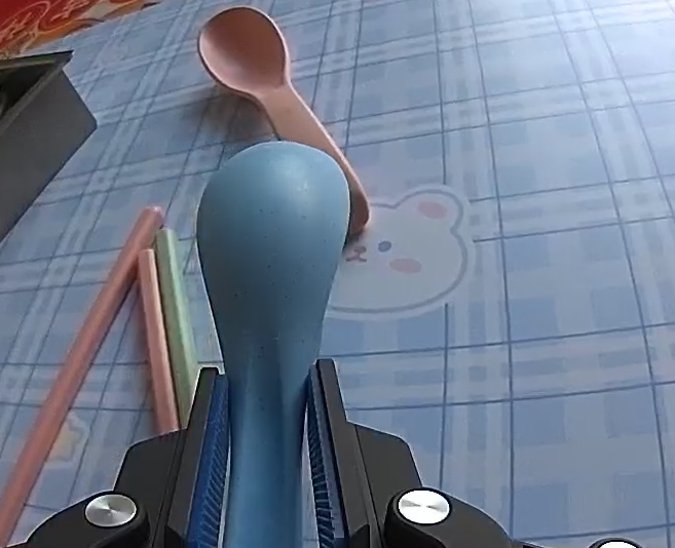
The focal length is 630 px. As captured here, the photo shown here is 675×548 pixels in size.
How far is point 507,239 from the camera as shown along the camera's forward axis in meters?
0.176

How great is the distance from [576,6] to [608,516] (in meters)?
0.202

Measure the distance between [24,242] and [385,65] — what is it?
169 millimetres

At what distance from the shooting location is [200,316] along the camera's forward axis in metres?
0.192

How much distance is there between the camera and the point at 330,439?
0.102 m

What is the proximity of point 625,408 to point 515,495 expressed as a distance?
0.106 ft

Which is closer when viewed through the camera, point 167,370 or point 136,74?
point 167,370

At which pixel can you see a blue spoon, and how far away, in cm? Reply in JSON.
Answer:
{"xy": [265, 276], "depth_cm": 14.5}

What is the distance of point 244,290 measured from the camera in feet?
0.473

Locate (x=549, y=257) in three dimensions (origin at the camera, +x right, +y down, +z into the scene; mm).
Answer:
(58, -4, 167)

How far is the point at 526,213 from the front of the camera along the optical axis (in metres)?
0.179

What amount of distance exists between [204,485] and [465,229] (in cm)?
11.7

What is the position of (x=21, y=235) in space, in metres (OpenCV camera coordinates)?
(-0.137, -0.016, 0.251)

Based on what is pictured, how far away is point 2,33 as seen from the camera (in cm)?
46.3

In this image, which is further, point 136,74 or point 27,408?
point 136,74

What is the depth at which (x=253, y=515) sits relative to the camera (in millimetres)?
107

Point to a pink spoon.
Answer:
(265, 81)

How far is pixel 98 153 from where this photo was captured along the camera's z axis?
27.2 cm

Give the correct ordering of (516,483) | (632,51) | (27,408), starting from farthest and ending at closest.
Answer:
(632,51) > (27,408) > (516,483)
